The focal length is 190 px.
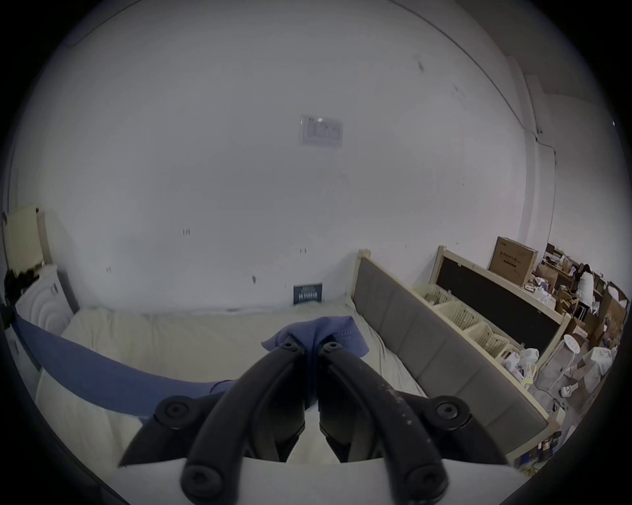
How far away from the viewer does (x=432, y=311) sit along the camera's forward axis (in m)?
0.55

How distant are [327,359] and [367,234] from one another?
1062 mm

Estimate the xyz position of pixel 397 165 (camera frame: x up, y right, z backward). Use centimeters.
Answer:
(53.1, 49.0, -98.6)

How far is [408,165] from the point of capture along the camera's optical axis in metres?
1.01

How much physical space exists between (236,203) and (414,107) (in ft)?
4.12

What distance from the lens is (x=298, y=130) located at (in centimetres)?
77.1

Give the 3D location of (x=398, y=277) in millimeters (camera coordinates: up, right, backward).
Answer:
(-180, 614, -1298)

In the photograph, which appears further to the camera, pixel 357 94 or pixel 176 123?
pixel 357 94

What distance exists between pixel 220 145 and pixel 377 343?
115.2 centimetres

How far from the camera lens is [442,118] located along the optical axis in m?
0.95

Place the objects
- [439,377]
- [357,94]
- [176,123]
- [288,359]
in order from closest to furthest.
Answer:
1. [288,359]
2. [439,377]
3. [176,123]
4. [357,94]

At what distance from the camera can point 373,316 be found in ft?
2.82

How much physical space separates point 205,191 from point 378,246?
1.02 metres

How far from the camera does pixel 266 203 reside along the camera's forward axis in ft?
2.80

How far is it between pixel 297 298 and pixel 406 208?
2.957ft

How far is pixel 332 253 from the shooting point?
1.05 meters

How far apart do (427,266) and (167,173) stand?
1841 millimetres

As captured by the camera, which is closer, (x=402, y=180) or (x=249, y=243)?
(x=249, y=243)

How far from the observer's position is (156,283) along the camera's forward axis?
78.3 cm

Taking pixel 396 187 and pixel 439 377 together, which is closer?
pixel 439 377

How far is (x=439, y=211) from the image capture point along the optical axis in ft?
4.00

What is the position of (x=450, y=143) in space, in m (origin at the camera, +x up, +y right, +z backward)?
(0.855, 1.048, -1.040)

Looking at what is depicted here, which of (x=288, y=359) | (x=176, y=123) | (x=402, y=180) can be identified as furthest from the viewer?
(x=402, y=180)
